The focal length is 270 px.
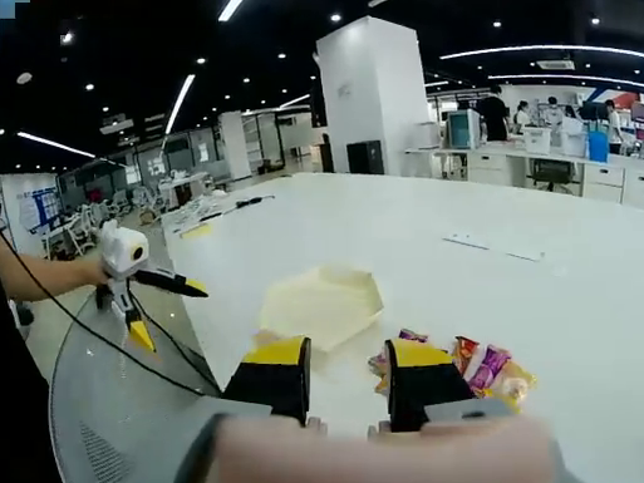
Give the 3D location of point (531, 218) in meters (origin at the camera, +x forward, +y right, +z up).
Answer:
(0.589, 0.600, 0.054)

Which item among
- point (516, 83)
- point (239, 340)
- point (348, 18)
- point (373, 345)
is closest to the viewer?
point (373, 345)

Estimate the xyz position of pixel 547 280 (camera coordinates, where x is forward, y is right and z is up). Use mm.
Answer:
(351, 407, -82)

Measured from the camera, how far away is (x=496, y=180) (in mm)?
2016

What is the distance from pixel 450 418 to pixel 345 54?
3687 millimetres

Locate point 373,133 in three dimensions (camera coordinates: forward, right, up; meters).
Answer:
(2.983, 0.609, 1.306)

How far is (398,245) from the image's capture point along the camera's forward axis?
0.619m

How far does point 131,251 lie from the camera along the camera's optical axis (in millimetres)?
322

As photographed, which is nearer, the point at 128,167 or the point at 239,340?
the point at 239,340

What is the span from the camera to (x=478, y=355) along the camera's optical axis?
0.888 feet

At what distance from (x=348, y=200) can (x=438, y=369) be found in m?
1.041

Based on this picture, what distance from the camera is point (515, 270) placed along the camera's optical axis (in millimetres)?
412

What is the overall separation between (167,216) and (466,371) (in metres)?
1.745

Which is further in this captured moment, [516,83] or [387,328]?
[516,83]

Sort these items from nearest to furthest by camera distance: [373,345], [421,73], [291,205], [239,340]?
[373,345], [239,340], [291,205], [421,73]

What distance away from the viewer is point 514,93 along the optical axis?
461.9 centimetres

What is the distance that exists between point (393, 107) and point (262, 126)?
148.46 inches

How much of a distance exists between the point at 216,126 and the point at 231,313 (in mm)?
6932

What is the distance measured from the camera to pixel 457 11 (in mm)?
2229

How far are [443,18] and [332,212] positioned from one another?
380.4 centimetres

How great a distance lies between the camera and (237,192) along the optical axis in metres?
1.747

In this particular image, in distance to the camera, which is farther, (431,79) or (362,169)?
(431,79)

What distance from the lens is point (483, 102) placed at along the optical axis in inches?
135.57
